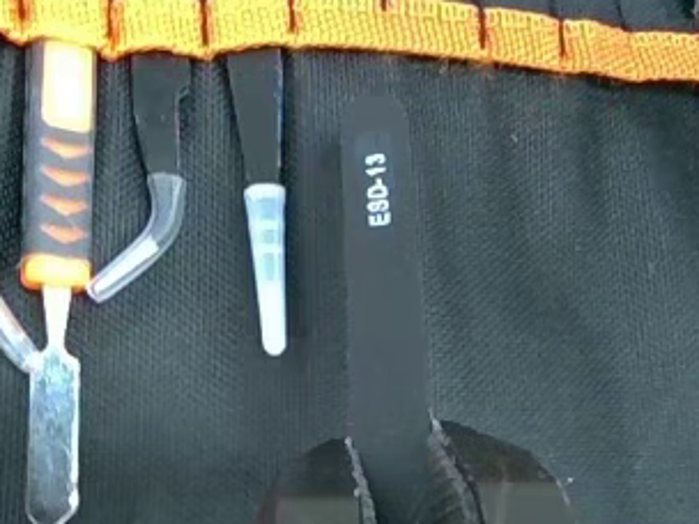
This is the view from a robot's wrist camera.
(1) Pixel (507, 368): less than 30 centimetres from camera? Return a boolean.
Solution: True
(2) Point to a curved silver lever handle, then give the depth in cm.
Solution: Not found.
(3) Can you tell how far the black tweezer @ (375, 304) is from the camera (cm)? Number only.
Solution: 10.8
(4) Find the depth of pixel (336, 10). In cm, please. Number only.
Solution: 15.9
